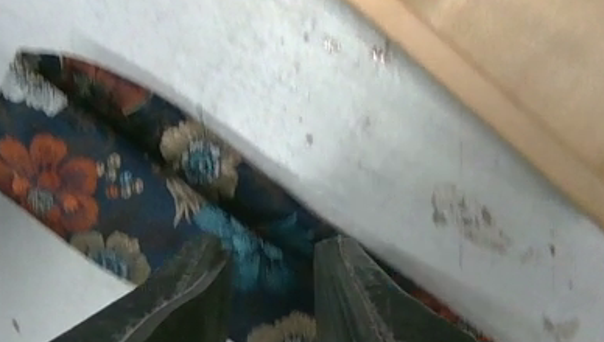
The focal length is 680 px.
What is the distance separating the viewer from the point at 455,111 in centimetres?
16.9

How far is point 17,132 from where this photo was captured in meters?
0.169

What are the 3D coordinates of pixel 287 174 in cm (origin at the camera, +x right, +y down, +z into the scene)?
(-0.4, 0.1, 18.1)

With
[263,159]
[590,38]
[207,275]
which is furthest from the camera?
[263,159]

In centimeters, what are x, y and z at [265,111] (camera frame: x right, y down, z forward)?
(-1.0, -1.6, 18.1)

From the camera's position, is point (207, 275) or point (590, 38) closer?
point (207, 275)

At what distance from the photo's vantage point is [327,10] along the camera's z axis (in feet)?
0.572

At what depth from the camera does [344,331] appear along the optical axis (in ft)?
0.325

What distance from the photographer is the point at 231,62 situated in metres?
0.182

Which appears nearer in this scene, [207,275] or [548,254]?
[207,275]

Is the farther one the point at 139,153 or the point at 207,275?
the point at 139,153

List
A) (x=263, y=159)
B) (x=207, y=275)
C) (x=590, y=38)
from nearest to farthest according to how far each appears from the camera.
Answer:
(x=207, y=275) → (x=590, y=38) → (x=263, y=159)

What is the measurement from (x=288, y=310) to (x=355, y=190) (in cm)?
3.6

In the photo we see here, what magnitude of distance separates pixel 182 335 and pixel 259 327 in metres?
0.076

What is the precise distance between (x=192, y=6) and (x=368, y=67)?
51 millimetres

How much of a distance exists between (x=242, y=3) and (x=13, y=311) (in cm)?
11.7

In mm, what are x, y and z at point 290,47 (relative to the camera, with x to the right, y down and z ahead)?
(-3, -32, 177)

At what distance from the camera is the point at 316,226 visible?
6.94 inches

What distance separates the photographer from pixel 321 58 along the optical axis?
0.176 metres

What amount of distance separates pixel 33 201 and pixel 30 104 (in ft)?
0.082

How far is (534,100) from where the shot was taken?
0.163 meters

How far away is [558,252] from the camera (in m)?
0.167

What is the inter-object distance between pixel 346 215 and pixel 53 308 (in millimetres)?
94
